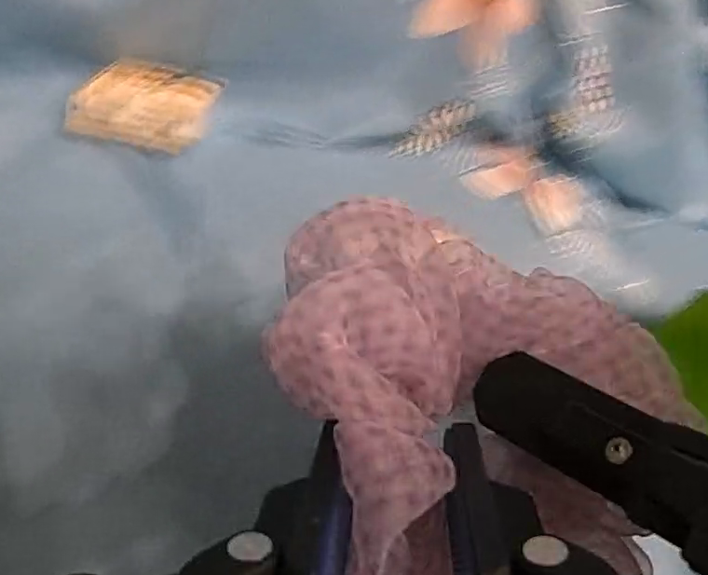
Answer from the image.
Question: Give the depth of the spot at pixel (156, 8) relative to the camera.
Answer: 29.0 cm

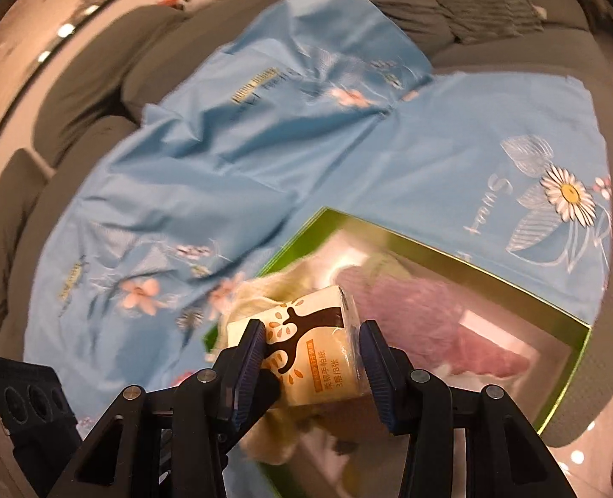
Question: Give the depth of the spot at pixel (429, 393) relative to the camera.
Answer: 6.3 cm

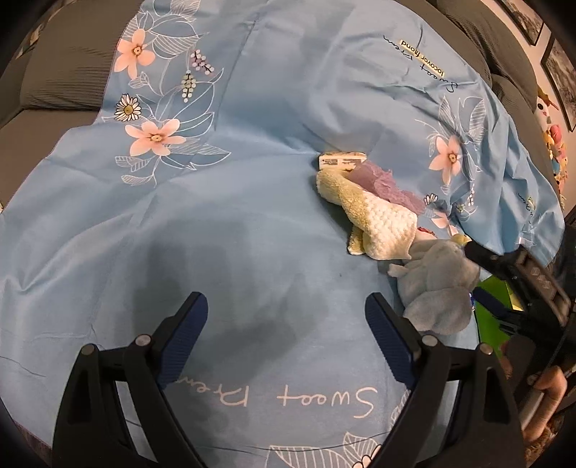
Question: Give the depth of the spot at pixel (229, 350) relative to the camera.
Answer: 14.8 cm

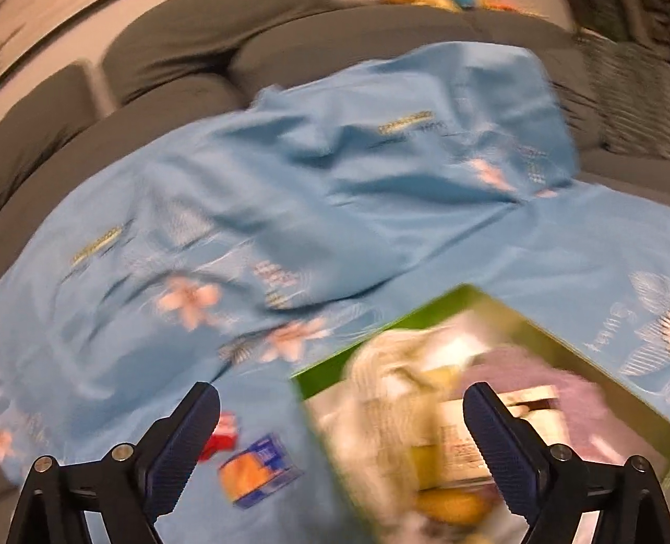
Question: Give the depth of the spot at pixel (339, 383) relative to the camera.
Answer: 30.3 cm

